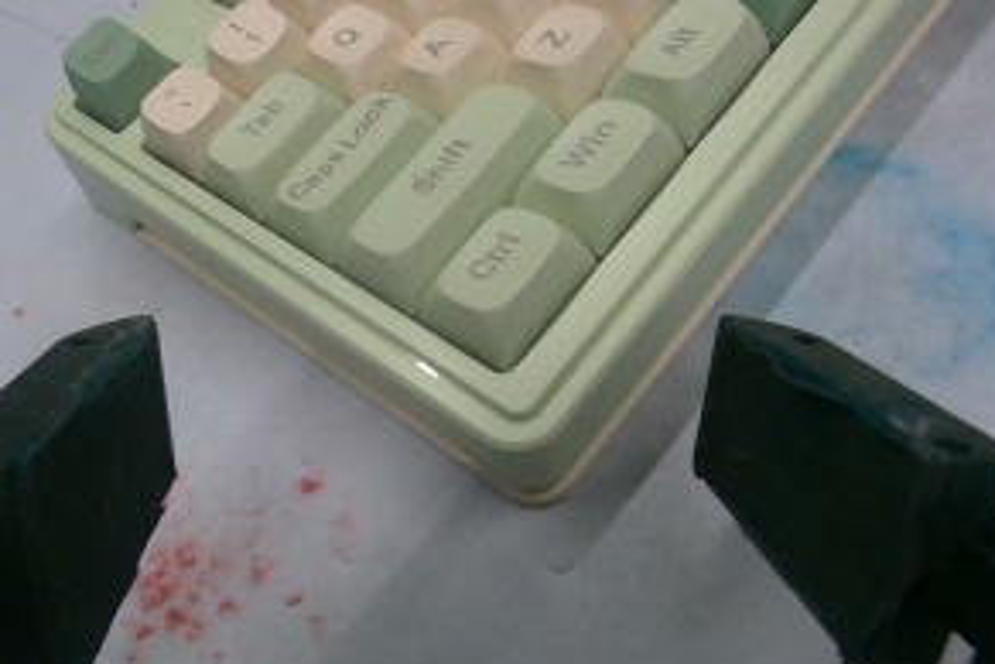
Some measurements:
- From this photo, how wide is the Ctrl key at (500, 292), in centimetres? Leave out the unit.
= 2.2
